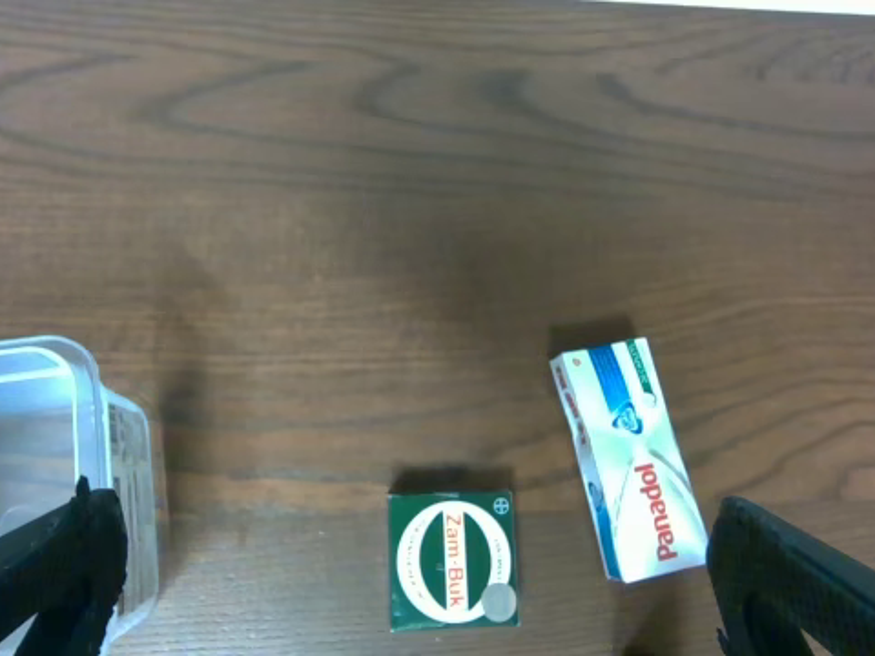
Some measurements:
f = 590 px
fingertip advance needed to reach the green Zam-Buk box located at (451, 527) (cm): 15.1
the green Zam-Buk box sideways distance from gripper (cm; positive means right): 1.6
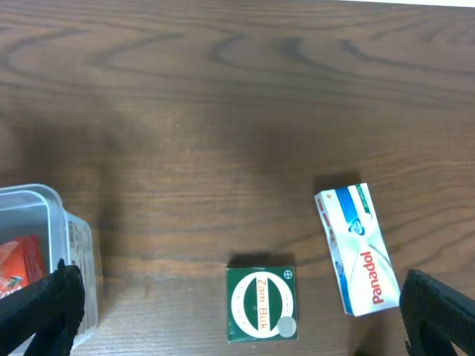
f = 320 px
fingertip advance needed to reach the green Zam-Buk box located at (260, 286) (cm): 15.1
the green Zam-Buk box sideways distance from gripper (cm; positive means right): 1.6
